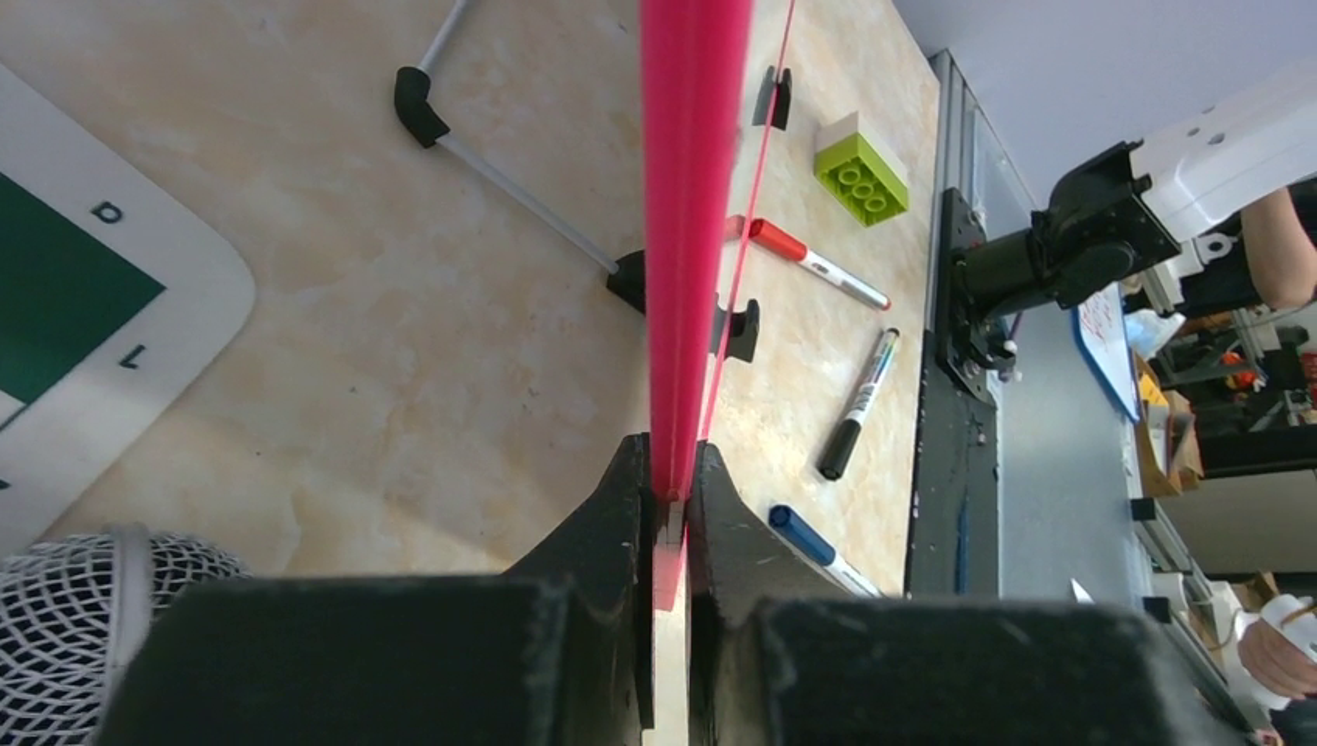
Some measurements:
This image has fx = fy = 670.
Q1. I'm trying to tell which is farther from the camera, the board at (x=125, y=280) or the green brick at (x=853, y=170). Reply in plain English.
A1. The green brick is further.

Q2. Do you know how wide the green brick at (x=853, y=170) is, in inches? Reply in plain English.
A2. It measures about 1.5 inches.

